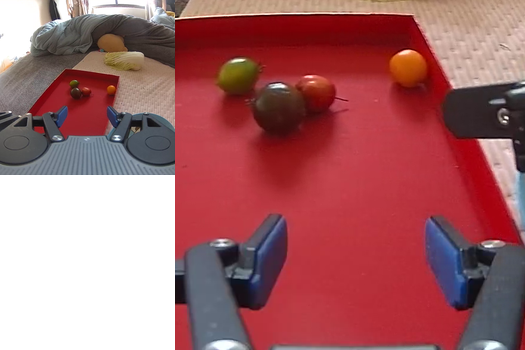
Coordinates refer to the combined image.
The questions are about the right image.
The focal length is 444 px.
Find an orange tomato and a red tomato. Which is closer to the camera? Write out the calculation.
Orange tomato: pixel (407, 66), depth ≈ 36.8 cm
Red tomato: pixel (317, 92), depth ≈ 33.2 cm
Compare the depths: 33.2 < 36.8
Closer: red tomato
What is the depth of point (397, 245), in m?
0.266
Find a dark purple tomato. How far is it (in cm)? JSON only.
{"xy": [279, 107], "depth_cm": 31.1}
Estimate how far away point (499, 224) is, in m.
0.261
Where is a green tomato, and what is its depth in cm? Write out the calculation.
Position in the image: (238, 76)
Opposite edges: (228, 95), (246, 57)
Size in the image = √((246 − 228)² + (95 − 57)²) = 42 px
Actual size ≈ 3.4 cm
Distance from the camera = focal length × actual size ÷ size in the image = 444 × 3.4 ÷ 42 = 35.9 cm
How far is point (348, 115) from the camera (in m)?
0.349
